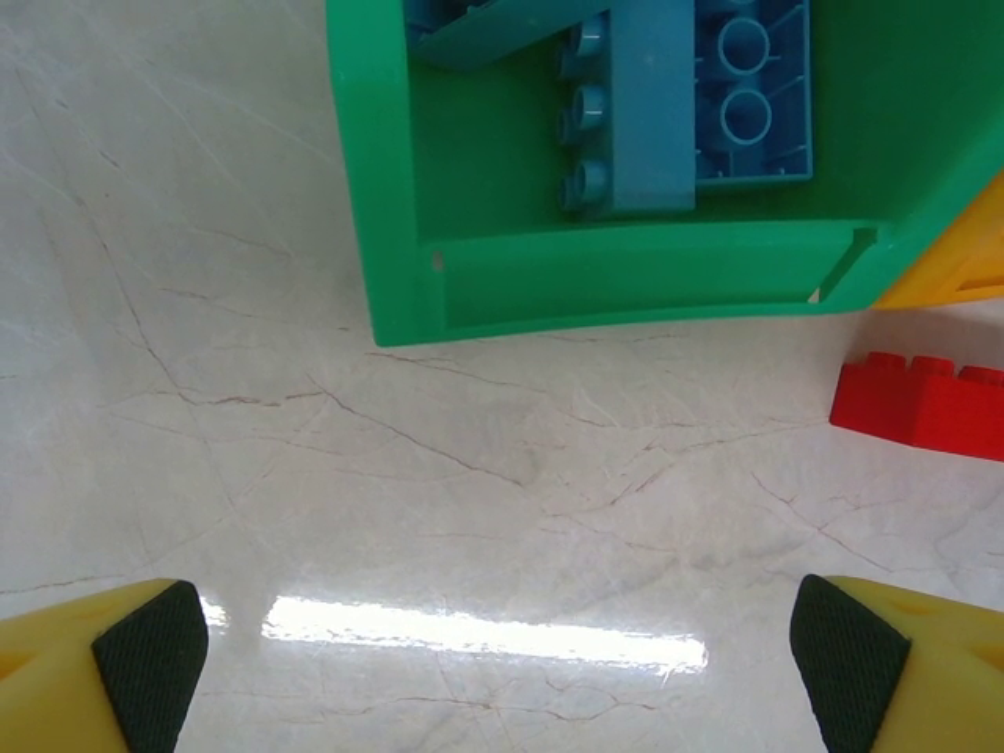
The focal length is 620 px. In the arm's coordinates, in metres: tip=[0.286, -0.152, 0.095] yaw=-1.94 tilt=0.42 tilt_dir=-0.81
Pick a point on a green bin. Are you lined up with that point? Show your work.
Green bin: at (472, 251)
Spot straight below the gripper: (442, 485)
Gap right in the picture ≈ 0.001 m
Gap up in the picture ≈ 0.057 m
Picture right, in the arm's axes = (cos(yaw), sin(yaw)) = (cos(-1.94), sin(-1.94)) = (-0.361, -0.933)
Picture up, in the arm's axes = (-sin(yaw), cos(yaw)) = (0.933, -0.361)
Move = gap right × picture right + gap up × picture up = 0.001 × (-0.361, -0.933) + 0.057 × (0.933, -0.361) = (0.053, -0.022) m
New position = tip + move = (0.286, -0.152) + (0.053, -0.022) = (0.339, -0.174) m
Distance to move = √(0.053² + (-0.022)²) = 0.057 m
Lined up (within 0.02 m)? 0.057 ≥ 0.02, so no
